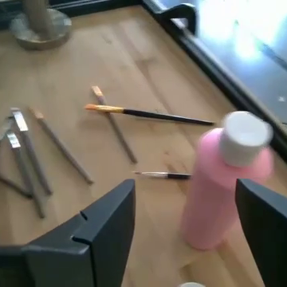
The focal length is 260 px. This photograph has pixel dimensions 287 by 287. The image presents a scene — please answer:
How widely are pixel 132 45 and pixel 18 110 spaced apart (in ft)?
0.744

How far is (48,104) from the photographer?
389 mm

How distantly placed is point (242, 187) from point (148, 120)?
276 millimetres

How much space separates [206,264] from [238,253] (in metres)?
0.036

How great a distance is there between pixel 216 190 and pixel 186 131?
19.8 cm

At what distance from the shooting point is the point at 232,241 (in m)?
0.262

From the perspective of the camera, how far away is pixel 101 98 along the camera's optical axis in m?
0.391

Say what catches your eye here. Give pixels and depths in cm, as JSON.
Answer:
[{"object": "tall pink bottle", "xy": [222, 190], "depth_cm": 15.5}]

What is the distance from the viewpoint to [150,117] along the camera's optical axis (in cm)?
36.5

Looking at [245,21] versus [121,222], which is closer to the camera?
[121,222]

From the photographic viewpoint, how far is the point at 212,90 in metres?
0.401

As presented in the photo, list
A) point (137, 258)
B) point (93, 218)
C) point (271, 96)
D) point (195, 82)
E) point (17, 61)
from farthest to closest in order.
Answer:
point (271, 96), point (17, 61), point (195, 82), point (137, 258), point (93, 218)

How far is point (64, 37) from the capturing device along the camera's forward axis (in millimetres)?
479

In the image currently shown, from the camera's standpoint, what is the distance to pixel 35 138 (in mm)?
350

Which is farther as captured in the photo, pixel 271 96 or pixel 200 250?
pixel 271 96

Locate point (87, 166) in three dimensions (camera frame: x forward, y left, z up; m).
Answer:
(0.322, 0.068, -0.028)

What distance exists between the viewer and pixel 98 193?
0.300 m

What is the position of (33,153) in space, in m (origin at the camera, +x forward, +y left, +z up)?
(0.335, 0.136, -0.012)
